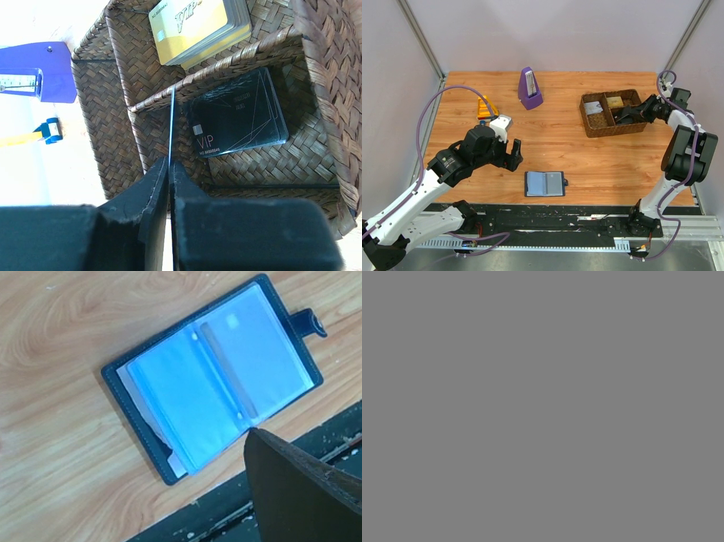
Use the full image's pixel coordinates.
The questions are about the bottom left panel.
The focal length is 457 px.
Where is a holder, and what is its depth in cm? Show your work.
Position in the image: (216, 374)
Edges: (133, 430), (316, 318)
Apparent size = √((316 - 133)² + (430 - 318)²) = 215 px
True size ≈ 17.0 cm
Depth = focal length × true size / apparent size = 457 × 17.0 / 215 = 36.1 cm
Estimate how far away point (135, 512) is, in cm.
35.3
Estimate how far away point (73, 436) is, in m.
0.344
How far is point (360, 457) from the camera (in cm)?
38.6
